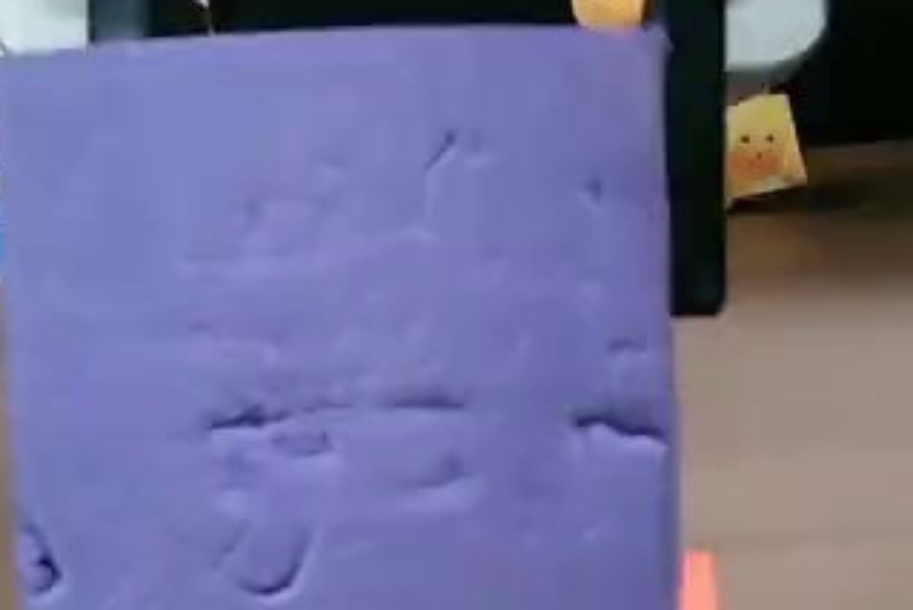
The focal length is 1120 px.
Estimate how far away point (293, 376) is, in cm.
9.0
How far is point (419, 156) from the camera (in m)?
0.09
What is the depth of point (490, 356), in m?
0.09
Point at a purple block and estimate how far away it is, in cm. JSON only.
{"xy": [336, 284], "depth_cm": 8.9}
